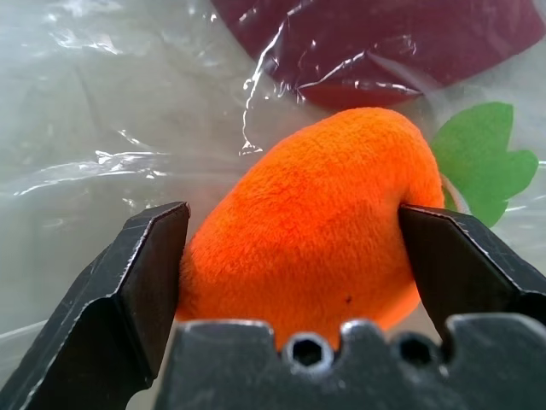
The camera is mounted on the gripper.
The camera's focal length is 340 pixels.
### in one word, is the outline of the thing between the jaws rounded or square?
rounded

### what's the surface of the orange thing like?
soft and fuzzy

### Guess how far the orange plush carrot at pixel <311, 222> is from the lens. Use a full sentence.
From the lens, the orange plush carrot at pixel <311, 222> is about 0.087 metres away.

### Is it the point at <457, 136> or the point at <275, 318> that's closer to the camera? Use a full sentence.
Comparing the point at <457, 136> and the point at <275, 318>, the smaller distance from the camera belongs to the point at <275, 318>.

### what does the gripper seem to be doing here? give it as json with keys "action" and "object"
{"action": "grasping", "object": "orange plush toy"}

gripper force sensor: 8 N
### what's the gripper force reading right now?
the gripper force sensor reads 8 N.

